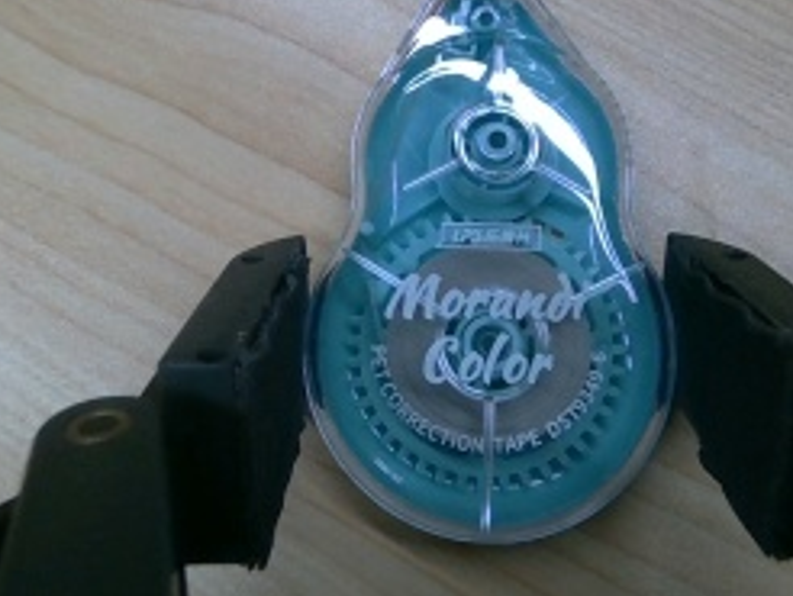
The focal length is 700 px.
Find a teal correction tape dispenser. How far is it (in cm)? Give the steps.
Pixel: (488, 359)
Edge pixels: (407, 36), (534, 536)
Span in the image = √((534 - 407)² + (536 - 36)²) = 516 px
Actual span ≈ 6.2 cm
Distance = focal length · actual span / span in the image = 700 · 6.2 / 516 = 8.4 cm
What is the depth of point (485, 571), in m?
0.103
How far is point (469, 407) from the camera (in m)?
0.080
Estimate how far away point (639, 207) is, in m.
0.113
